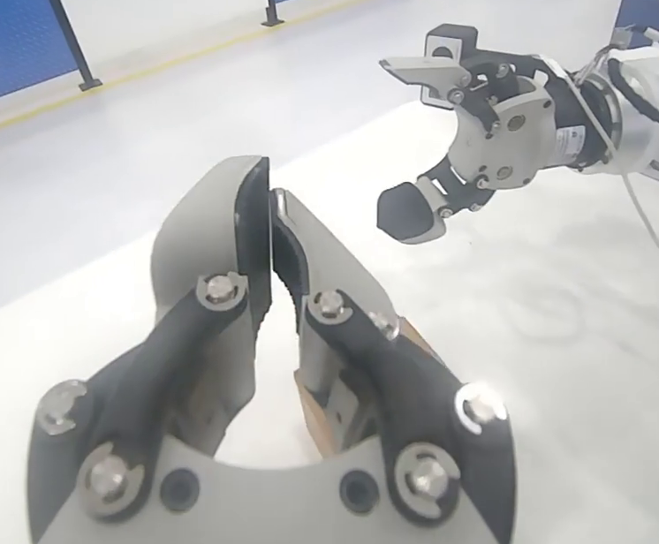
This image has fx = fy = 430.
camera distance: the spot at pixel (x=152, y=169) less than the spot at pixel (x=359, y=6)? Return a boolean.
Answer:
true
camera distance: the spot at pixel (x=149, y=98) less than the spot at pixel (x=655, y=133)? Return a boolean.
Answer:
false
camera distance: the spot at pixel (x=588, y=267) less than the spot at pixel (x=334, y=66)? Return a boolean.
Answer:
true
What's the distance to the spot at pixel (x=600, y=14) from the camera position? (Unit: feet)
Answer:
approx. 8.5 ft
